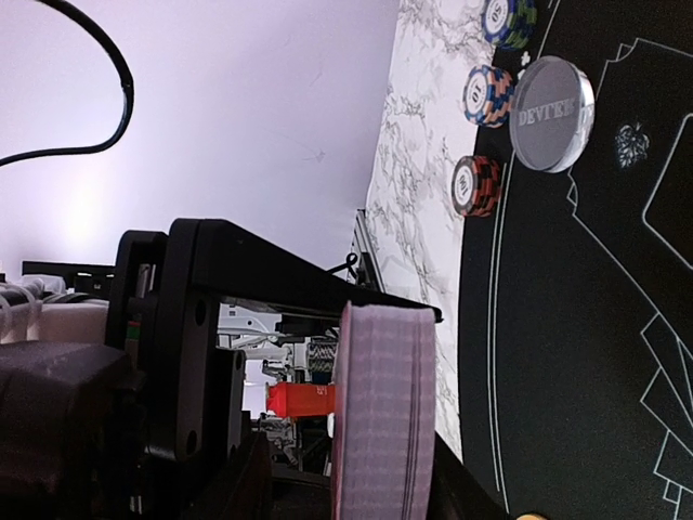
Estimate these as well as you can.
Input: The point at (485, 125) is how far from the camera?
Output: 21.7cm
Input: Need depth of the point at (387, 443) from the camera.
Output: 6.4cm
Input: Judging from the image, how far is the point at (216, 241) from the point at (387, 443)?
Output: 6.3cm
Input: What distance is the point at (235, 191) from the camera at?
Output: 67.3cm
Input: At what distance from the camera does the point at (201, 348) appear?
Output: 9.7cm
Input: depth check: the point at (216, 241) beyond the point at (366, 222)? Return a boolean.
Output: false
